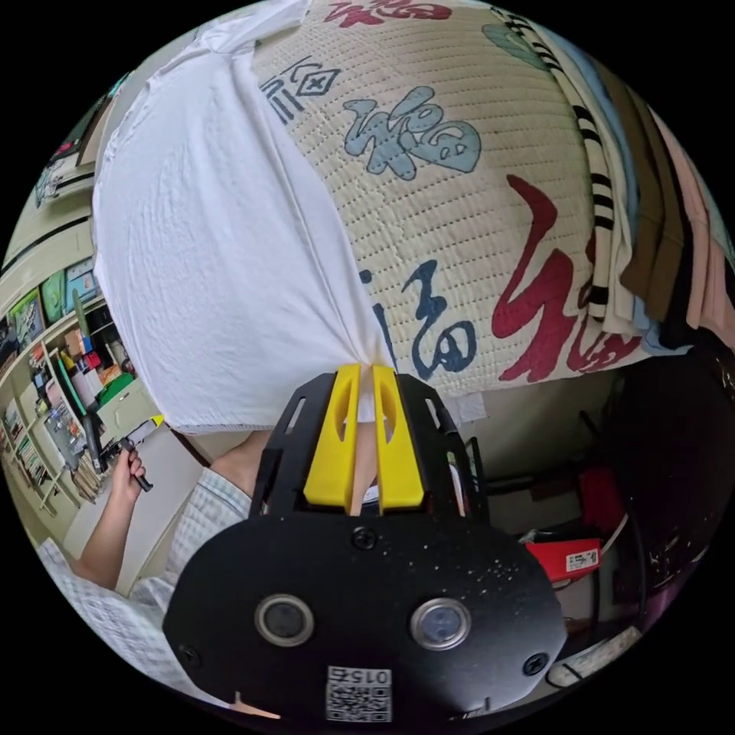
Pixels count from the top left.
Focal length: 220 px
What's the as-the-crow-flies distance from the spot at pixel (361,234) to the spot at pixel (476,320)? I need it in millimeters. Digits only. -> 123
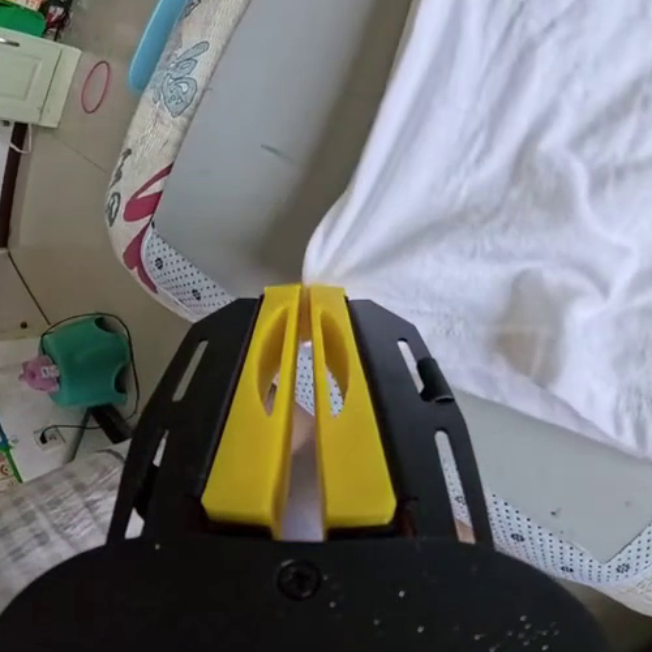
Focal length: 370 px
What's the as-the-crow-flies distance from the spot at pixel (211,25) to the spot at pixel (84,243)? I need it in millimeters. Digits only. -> 1425
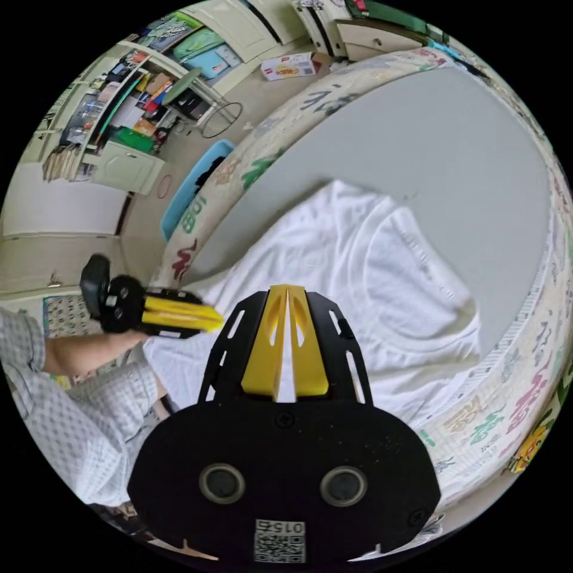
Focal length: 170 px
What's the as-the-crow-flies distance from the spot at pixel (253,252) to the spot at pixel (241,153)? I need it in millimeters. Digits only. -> 243
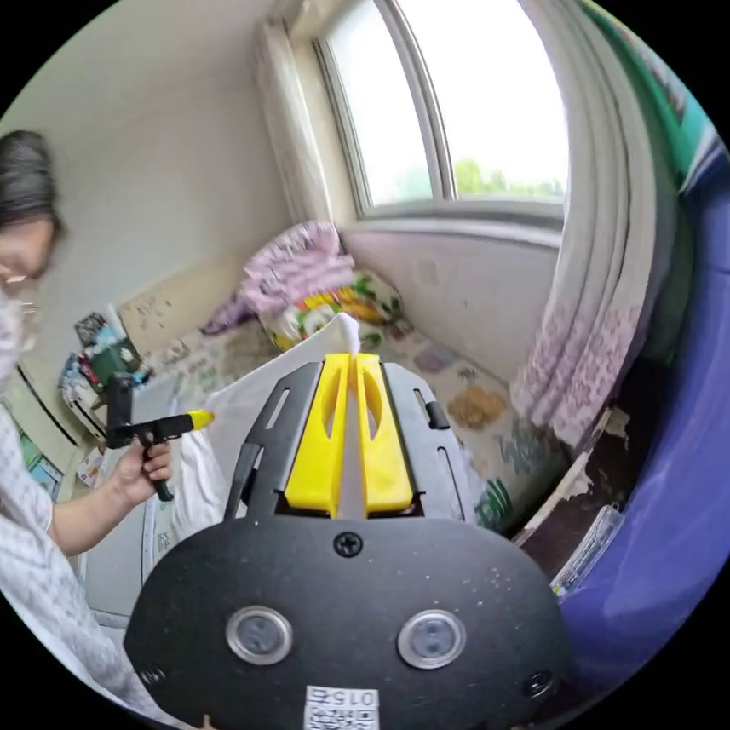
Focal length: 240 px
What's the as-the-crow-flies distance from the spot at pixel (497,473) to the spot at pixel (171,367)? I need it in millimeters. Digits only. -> 2091
